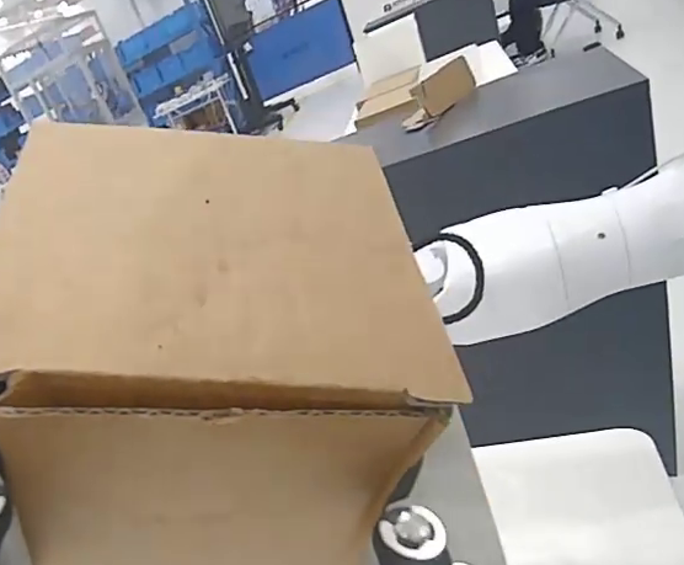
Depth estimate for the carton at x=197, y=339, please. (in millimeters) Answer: 95 mm
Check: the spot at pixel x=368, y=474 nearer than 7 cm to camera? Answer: Nope
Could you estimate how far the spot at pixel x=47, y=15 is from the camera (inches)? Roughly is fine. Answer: 298 in
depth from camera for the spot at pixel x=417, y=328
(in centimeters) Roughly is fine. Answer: 11 cm
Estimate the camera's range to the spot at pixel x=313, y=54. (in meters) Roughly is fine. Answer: 7.65 m
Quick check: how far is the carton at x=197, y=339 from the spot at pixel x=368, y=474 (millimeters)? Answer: 40 mm
